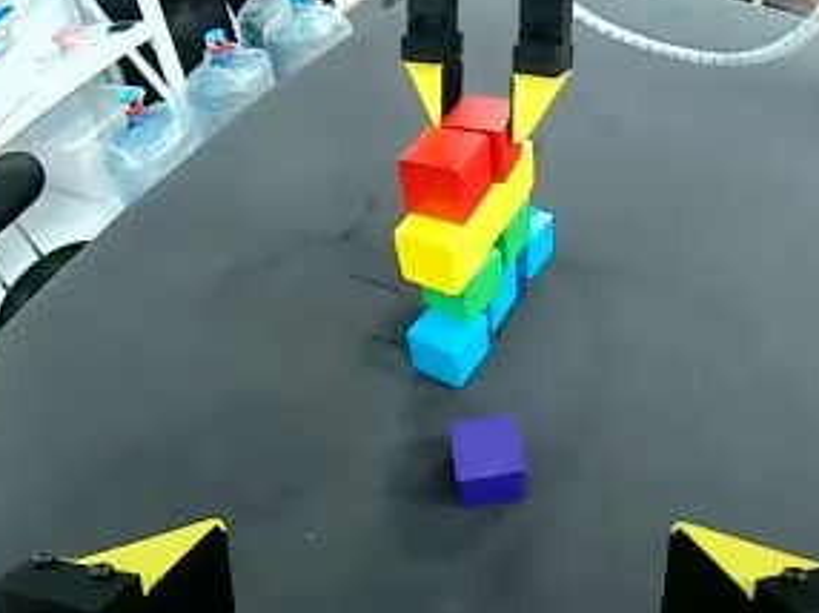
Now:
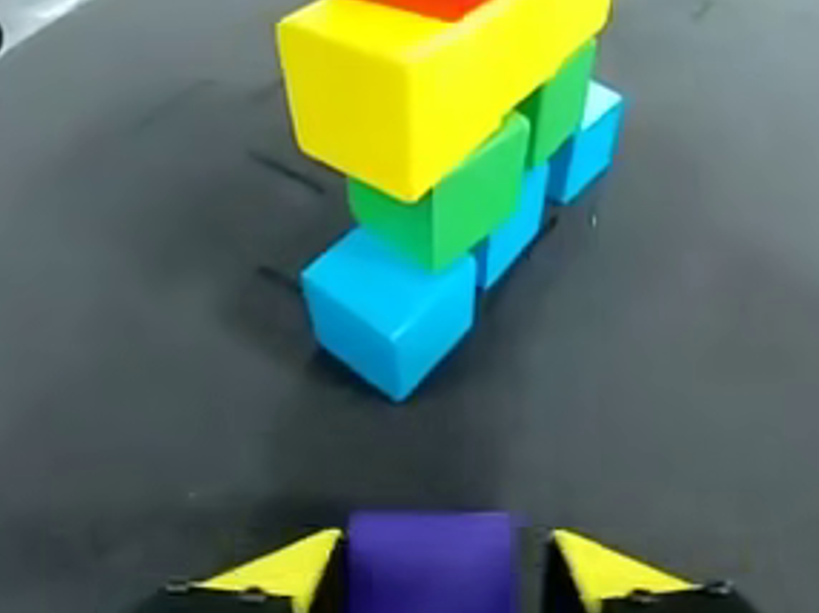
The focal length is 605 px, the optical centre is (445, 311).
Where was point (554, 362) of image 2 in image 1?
[532, 360]
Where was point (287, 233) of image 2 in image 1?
[387, 317]
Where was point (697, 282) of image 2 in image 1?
[606, 309]
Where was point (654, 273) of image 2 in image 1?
[582, 308]
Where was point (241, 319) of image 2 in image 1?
[371, 363]
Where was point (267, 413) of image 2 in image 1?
[395, 405]
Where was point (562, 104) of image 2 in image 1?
[516, 233]
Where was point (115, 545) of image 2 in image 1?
[327, 480]
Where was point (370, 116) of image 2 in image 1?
[437, 264]
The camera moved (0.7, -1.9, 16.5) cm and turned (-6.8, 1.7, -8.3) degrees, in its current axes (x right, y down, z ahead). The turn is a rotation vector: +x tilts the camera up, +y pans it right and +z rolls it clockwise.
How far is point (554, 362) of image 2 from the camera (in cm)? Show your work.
Same point in image 1: (532, 360)
Lens distortion: small
Without the rotation = (532, 360) rotated by (6.8, -1.7, 8.3) degrees = (511, 299)
Parallax in y = 299 - 362 = -63 px
Pixels from centre = 299 - 311 = -12 px
Depth = (focal length * move down - pixels from centre * move ahead) / parallax = (605 * (-1.9) - (-12) * 16.5) / (-63) = (-1149.5 - (-198)) / (-63) = -951.5 / (-63) = 15.1 cm
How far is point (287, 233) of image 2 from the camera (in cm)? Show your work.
Same point in image 1: (387, 317)
Lens distortion: small
Without the rotation = (387, 317) rotated by (6.8, -1.7, 8.3) degrees = (373, 235)
Parallax in x = 373 - 287 = 86 px
Pixels from centre = 373 - 445 = -72 px
Depth = (focal length * move right - pixels from centre * move ahead) / parallax = (605 * 0.7 - (-72) * 16.5) / 86 = (423.5 - (-1188)) / 86 = 1611.5 / 86 = 18.7 cm
